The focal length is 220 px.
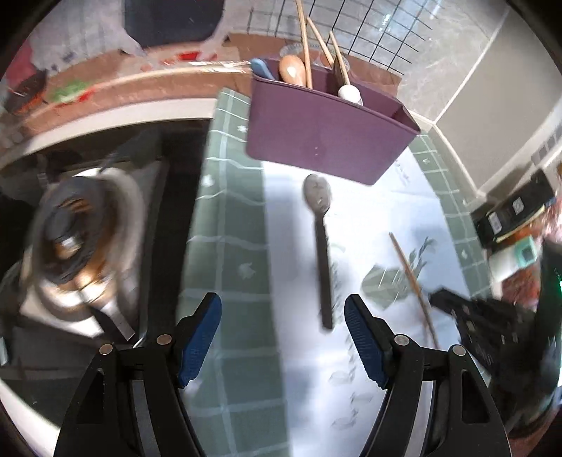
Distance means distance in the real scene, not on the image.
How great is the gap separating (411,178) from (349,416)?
35.0cm

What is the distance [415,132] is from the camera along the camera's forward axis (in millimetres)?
180

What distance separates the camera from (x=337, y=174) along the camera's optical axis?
0.256 m

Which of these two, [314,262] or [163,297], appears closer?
[163,297]

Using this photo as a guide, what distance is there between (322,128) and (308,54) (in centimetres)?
10.0

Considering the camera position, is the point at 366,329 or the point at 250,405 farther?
the point at 250,405

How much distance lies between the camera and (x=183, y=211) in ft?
0.634

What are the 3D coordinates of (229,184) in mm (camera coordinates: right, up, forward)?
(-52, 52, 205)

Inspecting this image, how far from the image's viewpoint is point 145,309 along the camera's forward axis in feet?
0.480

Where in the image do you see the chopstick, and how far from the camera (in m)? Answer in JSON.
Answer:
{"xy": [413, 281], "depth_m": 0.221}

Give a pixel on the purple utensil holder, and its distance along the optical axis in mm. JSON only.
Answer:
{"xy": [323, 137], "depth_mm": 207}

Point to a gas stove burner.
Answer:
[77,239]

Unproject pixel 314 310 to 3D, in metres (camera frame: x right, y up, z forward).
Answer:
(0.029, -0.065, 0.183)

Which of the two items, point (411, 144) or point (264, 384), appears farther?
point (411, 144)

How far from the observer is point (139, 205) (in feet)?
0.590

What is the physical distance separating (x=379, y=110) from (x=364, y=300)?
0.237 m

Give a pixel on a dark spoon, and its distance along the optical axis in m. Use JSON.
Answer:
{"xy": [321, 225], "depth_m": 0.221}

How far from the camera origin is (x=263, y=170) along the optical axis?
238 millimetres

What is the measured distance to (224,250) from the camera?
0.577 ft

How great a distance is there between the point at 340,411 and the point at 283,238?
0.177 metres

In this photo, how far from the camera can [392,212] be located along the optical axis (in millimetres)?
259

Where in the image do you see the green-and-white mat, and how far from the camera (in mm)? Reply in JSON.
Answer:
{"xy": [231, 218], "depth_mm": 191}
